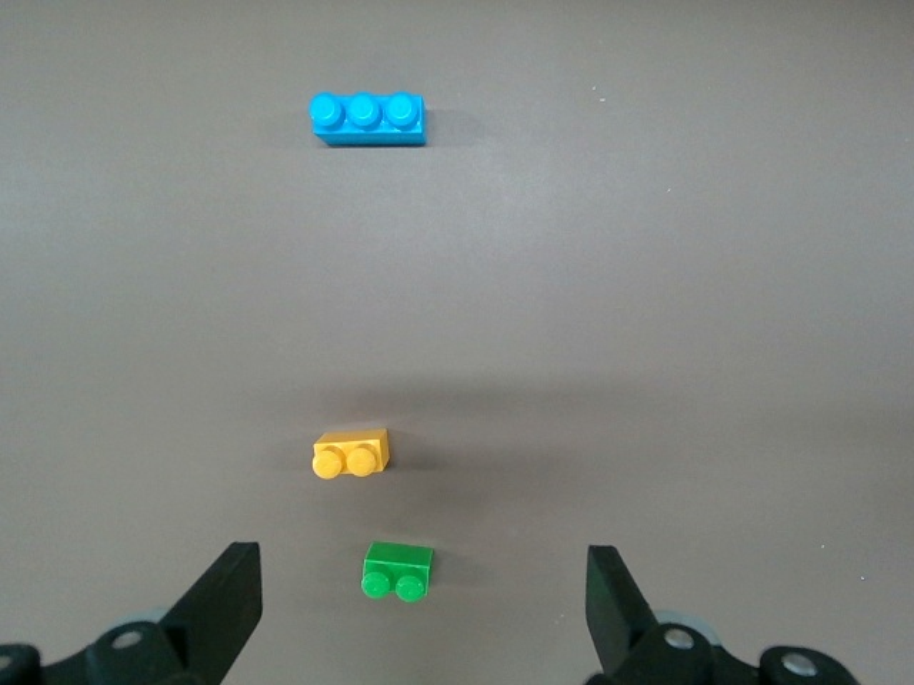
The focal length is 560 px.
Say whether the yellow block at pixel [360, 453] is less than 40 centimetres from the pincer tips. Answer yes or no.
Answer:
Yes
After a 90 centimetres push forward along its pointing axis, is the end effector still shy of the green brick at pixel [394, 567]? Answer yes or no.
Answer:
No
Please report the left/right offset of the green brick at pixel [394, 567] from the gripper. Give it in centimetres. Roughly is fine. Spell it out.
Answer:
Left five centimetres
